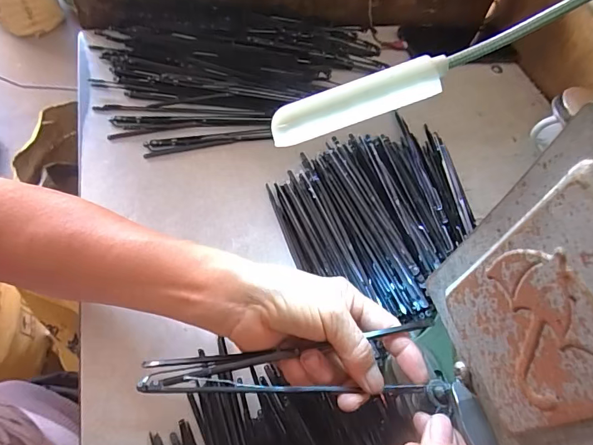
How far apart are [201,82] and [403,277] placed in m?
0.30

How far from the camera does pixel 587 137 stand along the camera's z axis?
0.12 meters

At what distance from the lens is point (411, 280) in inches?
14.09

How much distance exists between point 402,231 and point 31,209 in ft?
0.96

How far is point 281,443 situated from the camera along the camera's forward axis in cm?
29.1

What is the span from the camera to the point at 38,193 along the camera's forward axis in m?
0.29

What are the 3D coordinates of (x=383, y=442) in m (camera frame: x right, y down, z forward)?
(0.060, 0.154, 0.296)

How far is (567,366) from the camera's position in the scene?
0.14 m

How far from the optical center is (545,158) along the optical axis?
135mm

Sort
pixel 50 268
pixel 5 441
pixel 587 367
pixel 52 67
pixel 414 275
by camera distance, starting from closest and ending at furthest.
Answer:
pixel 587 367, pixel 5 441, pixel 50 268, pixel 414 275, pixel 52 67

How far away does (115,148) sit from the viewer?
16.53 inches

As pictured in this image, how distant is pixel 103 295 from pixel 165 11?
379mm

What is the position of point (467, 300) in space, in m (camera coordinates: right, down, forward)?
(0.072, 0.033, 0.178)

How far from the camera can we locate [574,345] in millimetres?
130

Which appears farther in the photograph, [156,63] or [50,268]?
[156,63]

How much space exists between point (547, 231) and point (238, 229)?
28.9 centimetres

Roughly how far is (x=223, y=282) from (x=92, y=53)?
1.275 feet

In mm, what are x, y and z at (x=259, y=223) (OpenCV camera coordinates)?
(-35, 1, 397)

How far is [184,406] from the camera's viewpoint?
298mm

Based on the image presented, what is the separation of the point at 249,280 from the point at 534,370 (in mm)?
154

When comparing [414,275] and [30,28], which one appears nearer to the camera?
[414,275]

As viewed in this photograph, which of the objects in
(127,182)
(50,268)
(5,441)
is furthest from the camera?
(127,182)
